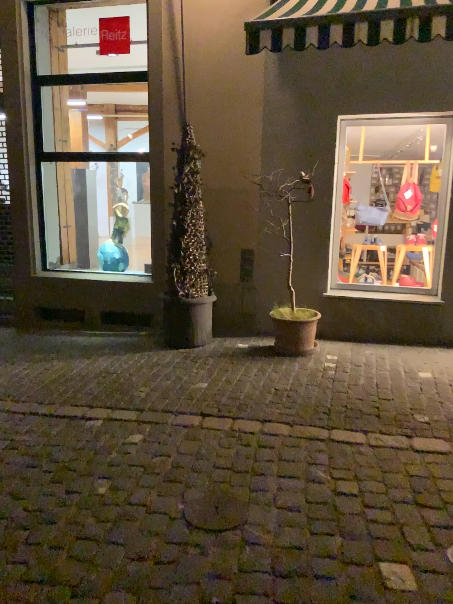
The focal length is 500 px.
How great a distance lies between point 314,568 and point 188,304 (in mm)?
3151

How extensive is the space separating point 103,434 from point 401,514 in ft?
6.13

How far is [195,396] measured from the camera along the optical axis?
12.7ft

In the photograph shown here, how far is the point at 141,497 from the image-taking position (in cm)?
254

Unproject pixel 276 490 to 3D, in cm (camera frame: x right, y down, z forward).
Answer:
(26, 101, 259)

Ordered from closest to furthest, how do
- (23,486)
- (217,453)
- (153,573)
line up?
(153,573), (23,486), (217,453)

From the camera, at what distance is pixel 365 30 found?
3473 millimetres

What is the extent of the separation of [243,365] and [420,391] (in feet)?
4.83

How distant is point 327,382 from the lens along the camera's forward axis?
13.2ft

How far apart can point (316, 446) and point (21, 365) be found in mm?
2950

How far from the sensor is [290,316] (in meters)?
4.61

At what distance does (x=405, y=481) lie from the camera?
8.80 ft

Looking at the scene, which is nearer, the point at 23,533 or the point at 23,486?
the point at 23,533

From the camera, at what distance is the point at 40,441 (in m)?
3.23

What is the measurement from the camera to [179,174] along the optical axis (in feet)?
16.0

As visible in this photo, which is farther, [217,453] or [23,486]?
[217,453]

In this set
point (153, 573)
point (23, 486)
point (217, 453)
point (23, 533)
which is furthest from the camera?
point (217, 453)

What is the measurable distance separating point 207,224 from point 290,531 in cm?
328

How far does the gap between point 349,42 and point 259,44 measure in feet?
2.14

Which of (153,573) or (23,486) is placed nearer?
(153,573)

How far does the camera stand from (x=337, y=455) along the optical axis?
2.96 metres

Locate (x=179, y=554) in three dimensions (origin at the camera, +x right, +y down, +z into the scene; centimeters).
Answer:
(-19, 109, 210)

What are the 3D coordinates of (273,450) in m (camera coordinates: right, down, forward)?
(0.29, 0.94, 3.03)
